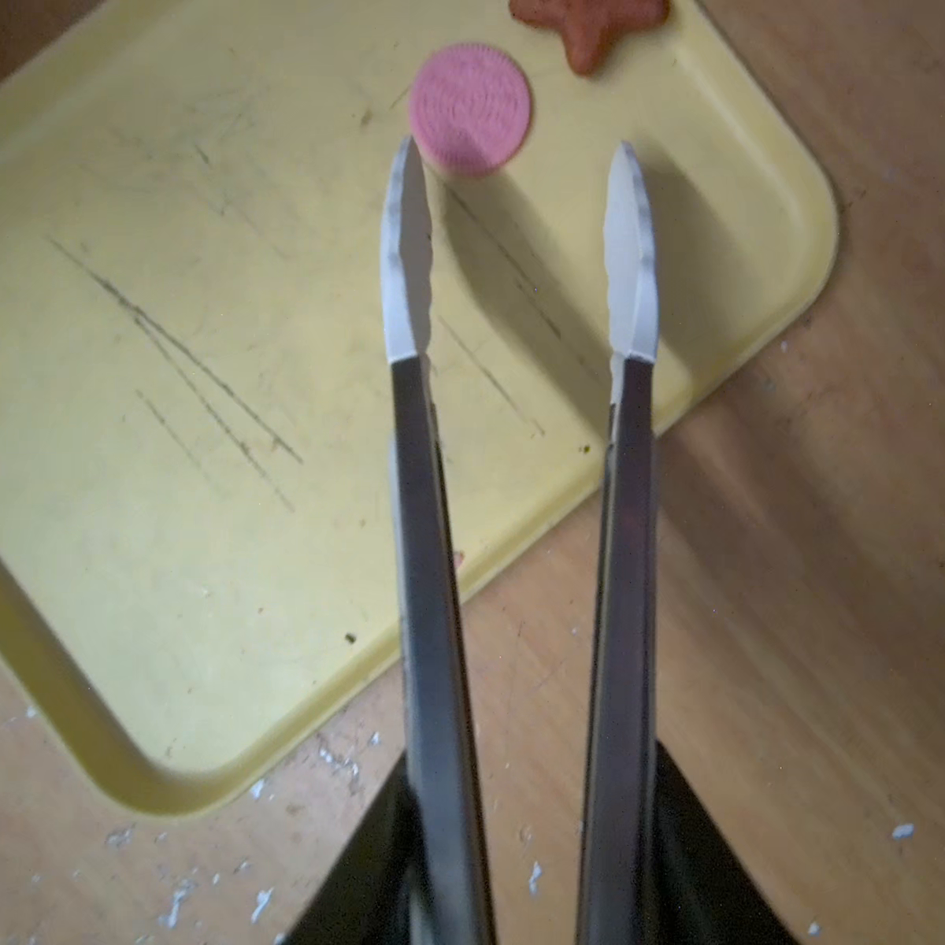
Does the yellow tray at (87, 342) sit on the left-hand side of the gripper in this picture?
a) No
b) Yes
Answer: b
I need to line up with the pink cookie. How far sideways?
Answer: Left by 0.7 in
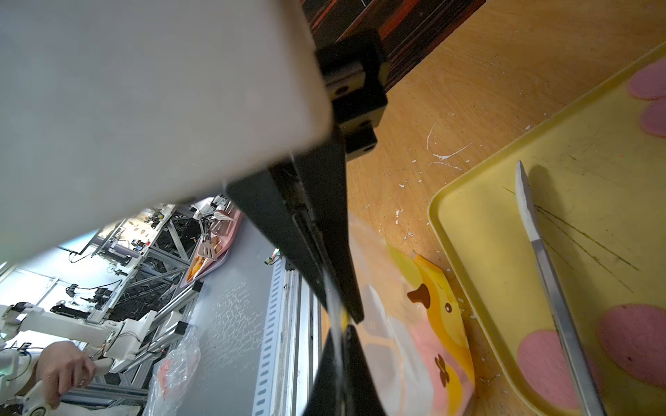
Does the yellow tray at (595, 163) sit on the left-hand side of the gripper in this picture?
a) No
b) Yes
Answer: a
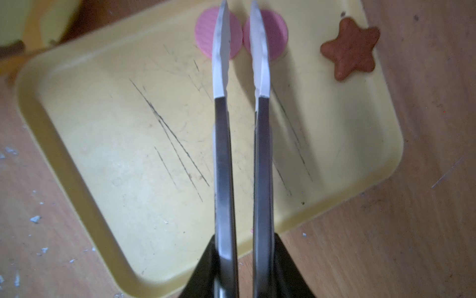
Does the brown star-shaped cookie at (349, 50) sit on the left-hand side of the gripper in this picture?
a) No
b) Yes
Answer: a
